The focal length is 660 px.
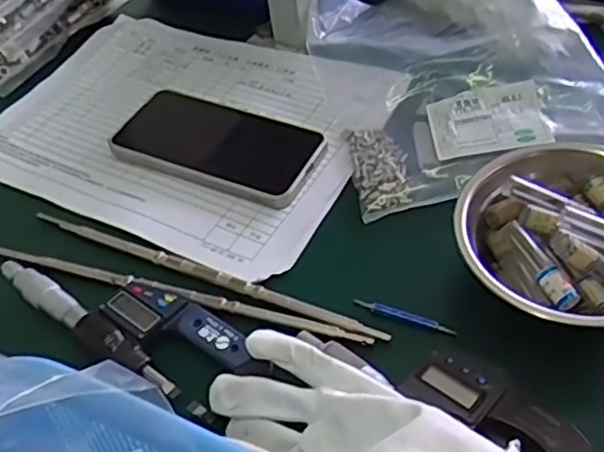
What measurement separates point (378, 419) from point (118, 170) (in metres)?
0.29

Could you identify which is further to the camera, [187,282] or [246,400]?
[187,282]

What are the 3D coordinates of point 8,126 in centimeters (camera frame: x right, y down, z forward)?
(-23.6, -8.0, 54.6)

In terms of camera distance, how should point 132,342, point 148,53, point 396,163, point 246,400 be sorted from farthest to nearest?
point 148,53, point 396,163, point 132,342, point 246,400

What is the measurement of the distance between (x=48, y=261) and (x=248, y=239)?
12.9 centimetres

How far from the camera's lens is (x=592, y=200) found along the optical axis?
379mm

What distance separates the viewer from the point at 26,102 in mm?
566

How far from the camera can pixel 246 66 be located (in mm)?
564

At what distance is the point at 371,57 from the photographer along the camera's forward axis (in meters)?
0.53

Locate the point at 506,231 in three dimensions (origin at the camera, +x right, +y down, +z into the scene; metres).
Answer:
(0.116, 0.003, 0.368)

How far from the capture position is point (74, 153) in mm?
518

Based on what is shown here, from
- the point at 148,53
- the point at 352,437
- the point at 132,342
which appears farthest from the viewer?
the point at 148,53

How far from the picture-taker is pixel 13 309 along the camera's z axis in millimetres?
429

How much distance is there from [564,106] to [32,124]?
0.41 meters

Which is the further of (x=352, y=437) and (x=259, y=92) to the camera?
(x=259, y=92)

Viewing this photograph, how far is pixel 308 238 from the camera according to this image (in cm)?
42.6

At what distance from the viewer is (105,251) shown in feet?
1.45

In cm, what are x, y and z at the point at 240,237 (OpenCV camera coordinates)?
(-4.0, 0.7, 43.6)

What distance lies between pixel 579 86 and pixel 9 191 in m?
0.41

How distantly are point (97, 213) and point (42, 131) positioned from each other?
117mm

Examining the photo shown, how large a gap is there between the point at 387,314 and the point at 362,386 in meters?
0.06

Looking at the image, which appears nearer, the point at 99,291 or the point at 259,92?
the point at 99,291

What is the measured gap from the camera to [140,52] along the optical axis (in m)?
0.60
